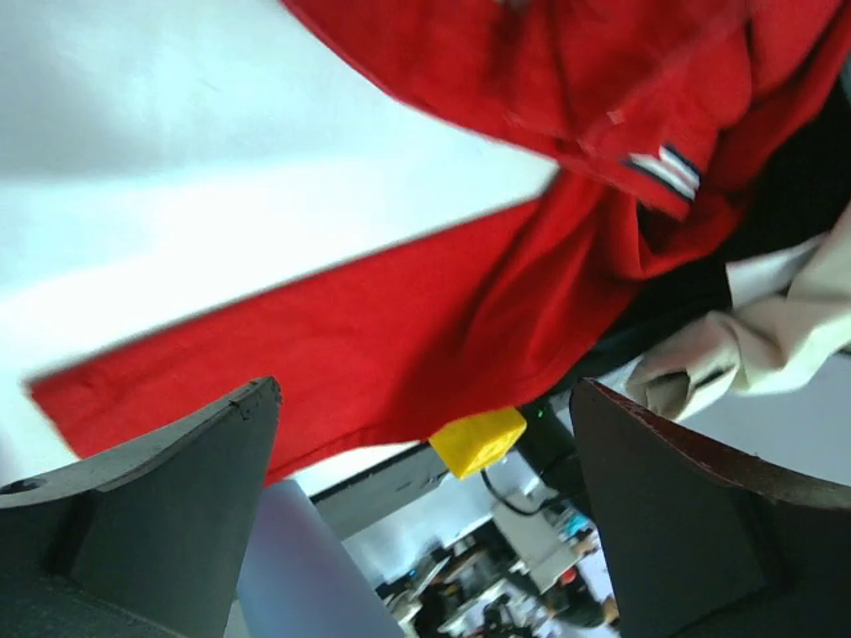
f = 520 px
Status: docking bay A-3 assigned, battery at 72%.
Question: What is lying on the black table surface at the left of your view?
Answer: The surface at the left is white rather than black, and red fabric is lying on it.

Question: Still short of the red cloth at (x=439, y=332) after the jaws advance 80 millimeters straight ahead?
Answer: yes

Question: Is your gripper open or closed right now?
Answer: Your gripper is open, with a wide gap between its two fingers.

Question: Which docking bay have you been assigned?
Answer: Docking bay A-3

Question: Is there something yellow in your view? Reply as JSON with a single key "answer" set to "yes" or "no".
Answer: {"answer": "yes"}

